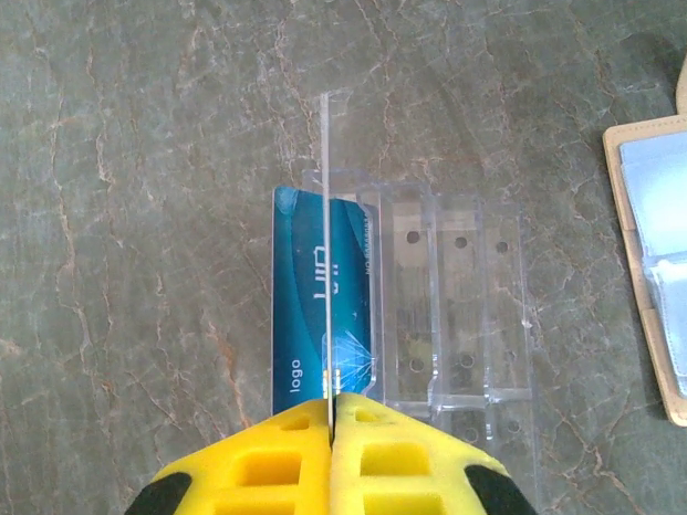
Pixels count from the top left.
What's the distance to the blue credit card at 297,291 from the camera position? Roughly is fine. Reply in plain English.
=> The distance from the camera to the blue credit card at 297,291 comes out to 16 centimeters.
What's the distance to pixel 352,75 from the camera position? Roughly is fine. Reply in plain English.
=> The distance from the camera to pixel 352,75 comes out to 28 centimeters.
What's the distance to pixel 197,133 from the camera position? Roughly is fine. Reply in plain English.
=> The distance from the camera to pixel 197,133 comes out to 30 centimeters.
What's the distance to pixel 652,308 from the camera position? Roughly is fine. Reply in plain English.
=> The distance from the camera to pixel 652,308 comes out to 23 centimeters.
What's the distance to pixel 142,155 from the camera position? Roughly is fine. Reply in plain English.
=> The distance from the camera to pixel 142,155 comes out to 30 centimeters.
What's the distance to pixel 310,445 from the camera position? Roughly is fine. Reply in plain English.
=> The distance from the camera to pixel 310,445 comes out to 7 centimeters.
Of pixel 302,76 and pixel 22,70, which one is farther from the camera? Reply in plain English.
=> Of pixel 22,70 and pixel 302,76, the more remote from the camera is pixel 22,70.
Give an estimate of the distance between pixel 197,133 and the blue credit card at 297,291. Roughly is fine. Reply in plain English.
=> The 3D distance between pixel 197,133 and the blue credit card at 297,291 comes to 19 centimeters.
